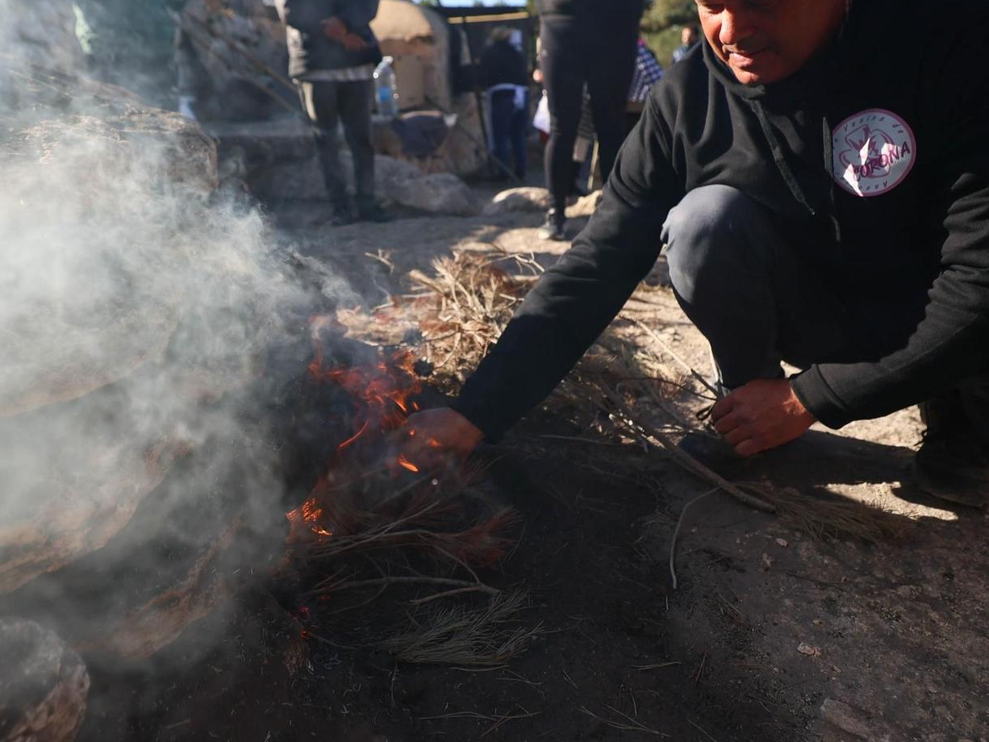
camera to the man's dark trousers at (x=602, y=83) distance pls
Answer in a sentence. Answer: The camera sees the man's dark trousers at (x=602, y=83) at a depth of 4.01 metres.
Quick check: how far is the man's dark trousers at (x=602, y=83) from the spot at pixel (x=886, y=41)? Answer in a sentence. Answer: The Euclidean distance from the man's dark trousers at (x=602, y=83) to the spot at pixel (x=886, y=41) measures 2.30 metres.
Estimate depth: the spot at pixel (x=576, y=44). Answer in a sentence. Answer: Seen from the camera, the spot at pixel (x=576, y=44) lies at a depth of 3.92 metres.
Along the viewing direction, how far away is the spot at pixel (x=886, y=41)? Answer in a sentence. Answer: The spot at pixel (x=886, y=41) has a depth from the camera of 1.76 metres.
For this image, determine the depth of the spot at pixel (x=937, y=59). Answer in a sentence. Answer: The distance from the camera to the spot at pixel (x=937, y=59) is 1.72 metres.
